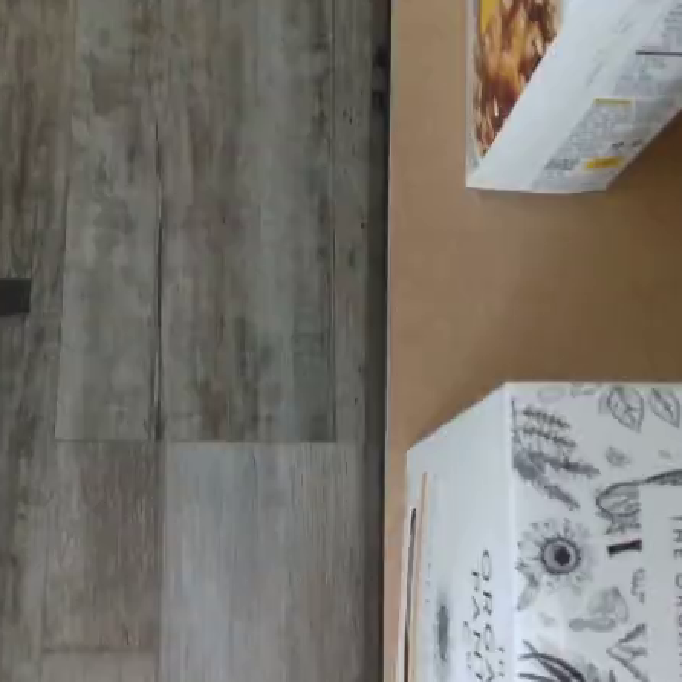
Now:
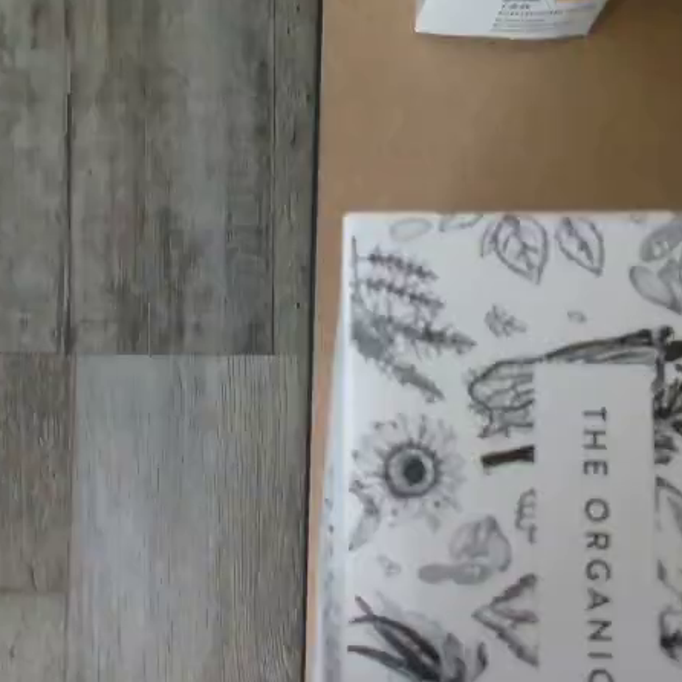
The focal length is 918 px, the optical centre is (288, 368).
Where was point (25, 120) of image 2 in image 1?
[122, 242]
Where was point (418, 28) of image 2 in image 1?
[468, 183]
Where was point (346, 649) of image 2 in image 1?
[517, 675]
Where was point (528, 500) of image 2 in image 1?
[638, 575]
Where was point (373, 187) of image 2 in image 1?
[433, 310]
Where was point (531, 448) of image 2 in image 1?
[639, 541]
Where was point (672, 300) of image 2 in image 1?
out of view
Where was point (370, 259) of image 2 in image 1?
[525, 413]
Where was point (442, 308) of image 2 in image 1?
[576, 447]
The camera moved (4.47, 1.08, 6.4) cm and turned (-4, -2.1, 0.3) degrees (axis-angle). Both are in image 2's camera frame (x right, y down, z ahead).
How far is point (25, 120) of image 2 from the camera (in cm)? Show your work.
Match in image 1: (122, 242)
Lens distortion: small
With the camera's turn undone = (122, 242) rotated by (4, 2.1, -0.3) degrees = (154, 178)
Parallax in x = 154 - 25 = 129 px
Pixels from centre = 154 - 288 = -134 px
Depth = (focal length * move right - pixels from centre * move ahead) / parallax = (918 * 4.47 - (-134) * 6.4) / 129 = (4103.46 - (-857.6)) / 129 = 4961.06 / 129 = 38.5 cm
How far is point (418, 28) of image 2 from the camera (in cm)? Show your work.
Match in image 1: (468, 183)
Lens distortion: small
With the camera's turn undone = (468, 183) rotated by (4, 2.1, -0.3) degrees = (505, 112)
Parallax in x = 505 - 418 = 87 px
Pixels from centre = 505 - 288 = 217 px
Depth = (focal length * move right - pixels from centre * move ahead) / parallax = (918 * 4.47 - 217 * 6.4) / 87 = (4103.46 - 1388.8) / 87 = 2714.66 / 87 = 31.2 cm
